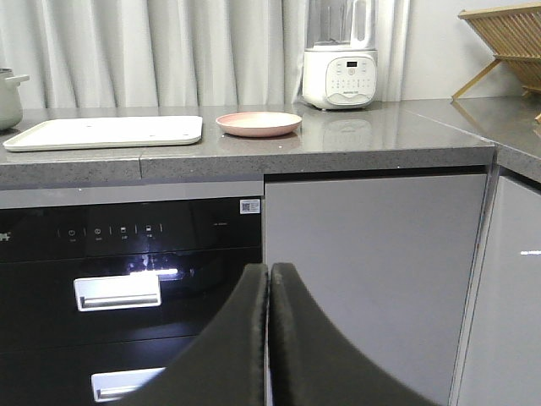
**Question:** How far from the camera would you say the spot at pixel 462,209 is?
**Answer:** I'd estimate 87.3 centimeters.

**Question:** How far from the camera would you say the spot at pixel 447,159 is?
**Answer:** I'd estimate 82.0 centimeters.

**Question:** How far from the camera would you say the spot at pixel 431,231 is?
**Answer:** I'd estimate 88.4 centimeters.

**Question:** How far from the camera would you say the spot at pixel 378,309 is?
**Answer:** I'd estimate 94.0 centimeters.

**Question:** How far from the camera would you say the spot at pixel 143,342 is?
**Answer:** I'd estimate 90.7 centimeters.

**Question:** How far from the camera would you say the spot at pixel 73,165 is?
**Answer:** I'd estimate 74.6 centimeters.

